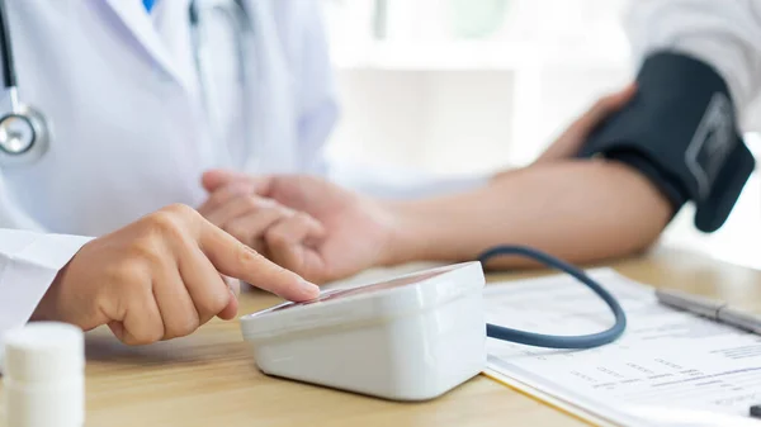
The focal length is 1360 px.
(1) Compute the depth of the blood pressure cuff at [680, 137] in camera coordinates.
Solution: 1.093 m, roughly.
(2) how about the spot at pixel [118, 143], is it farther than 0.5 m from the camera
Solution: yes
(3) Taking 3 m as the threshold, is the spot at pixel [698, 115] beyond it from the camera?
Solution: no
